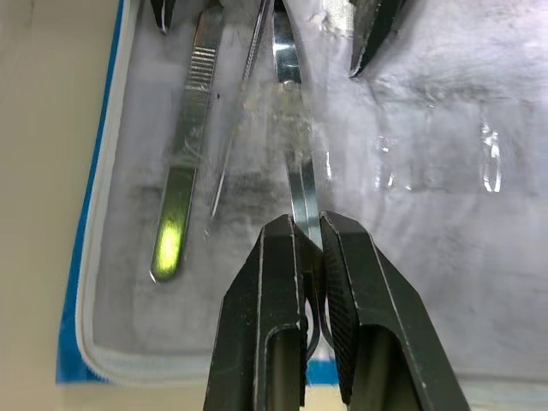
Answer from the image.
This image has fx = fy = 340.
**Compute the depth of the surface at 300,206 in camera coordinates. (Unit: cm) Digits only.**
10.4

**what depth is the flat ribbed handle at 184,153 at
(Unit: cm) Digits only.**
11.7

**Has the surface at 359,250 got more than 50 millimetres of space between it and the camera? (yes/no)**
yes

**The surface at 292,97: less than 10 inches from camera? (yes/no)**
yes

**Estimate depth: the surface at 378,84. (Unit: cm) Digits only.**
13.1

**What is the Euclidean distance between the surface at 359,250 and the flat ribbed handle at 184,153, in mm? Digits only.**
72

